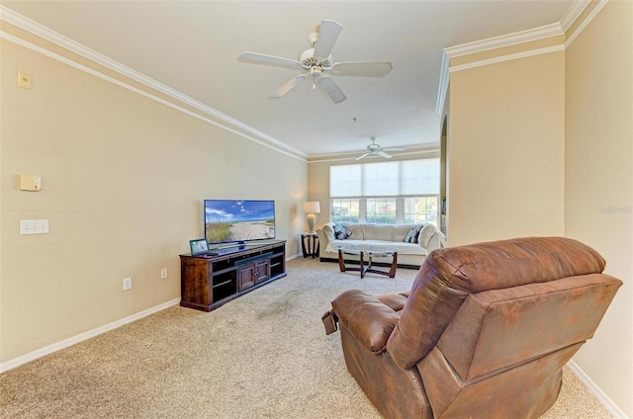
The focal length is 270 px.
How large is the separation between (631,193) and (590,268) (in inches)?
30.6

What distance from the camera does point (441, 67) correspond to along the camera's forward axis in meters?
2.70

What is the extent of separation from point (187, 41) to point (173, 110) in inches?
49.1

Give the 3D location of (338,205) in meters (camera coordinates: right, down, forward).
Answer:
(0.58, -0.12, 6.98)

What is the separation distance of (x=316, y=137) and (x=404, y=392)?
15.6 ft

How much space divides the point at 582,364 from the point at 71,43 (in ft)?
15.5

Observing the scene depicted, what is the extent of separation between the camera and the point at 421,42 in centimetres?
231

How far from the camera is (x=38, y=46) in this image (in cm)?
215

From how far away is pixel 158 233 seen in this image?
3.11 m

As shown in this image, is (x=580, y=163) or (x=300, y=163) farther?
(x=300, y=163)

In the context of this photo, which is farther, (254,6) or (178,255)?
(178,255)

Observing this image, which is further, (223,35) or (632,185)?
(223,35)

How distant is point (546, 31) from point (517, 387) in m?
2.59

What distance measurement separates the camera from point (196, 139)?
3637 mm

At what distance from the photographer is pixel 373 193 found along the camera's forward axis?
6.65 m

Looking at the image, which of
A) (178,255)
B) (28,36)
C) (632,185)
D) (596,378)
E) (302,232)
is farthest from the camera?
(302,232)

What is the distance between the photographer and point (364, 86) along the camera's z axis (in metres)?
3.12

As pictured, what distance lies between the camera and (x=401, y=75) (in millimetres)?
2871

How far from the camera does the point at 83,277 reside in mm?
2420

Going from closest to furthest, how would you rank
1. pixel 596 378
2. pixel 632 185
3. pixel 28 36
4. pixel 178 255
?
pixel 632 185 < pixel 596 378 < pixel 28 36 < pixel 178 255

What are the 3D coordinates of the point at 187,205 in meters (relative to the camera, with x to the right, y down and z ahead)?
(-1.69, -0.06, 3.49)

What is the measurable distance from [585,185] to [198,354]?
10.3ft

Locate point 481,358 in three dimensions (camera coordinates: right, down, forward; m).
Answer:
(0.57, 0.52, 0.92)
